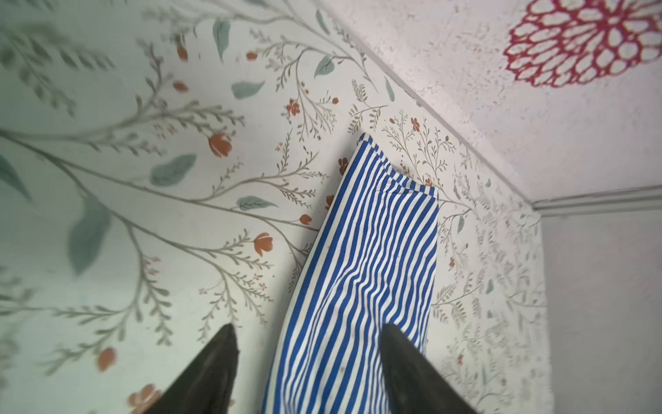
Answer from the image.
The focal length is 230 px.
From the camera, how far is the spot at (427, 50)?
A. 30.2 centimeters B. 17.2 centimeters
A.
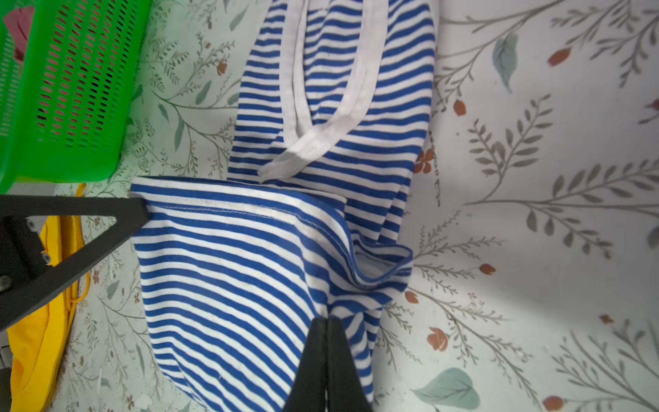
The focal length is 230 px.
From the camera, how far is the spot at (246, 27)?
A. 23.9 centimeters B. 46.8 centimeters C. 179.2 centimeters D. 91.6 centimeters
A.
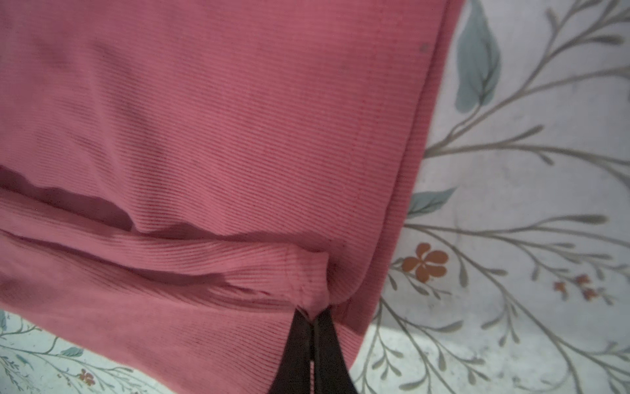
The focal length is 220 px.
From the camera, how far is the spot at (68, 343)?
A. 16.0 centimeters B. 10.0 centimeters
A.
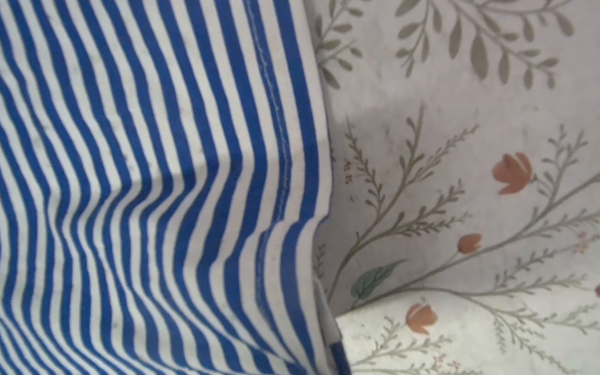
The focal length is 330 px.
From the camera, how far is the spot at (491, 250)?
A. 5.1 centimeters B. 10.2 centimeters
B.
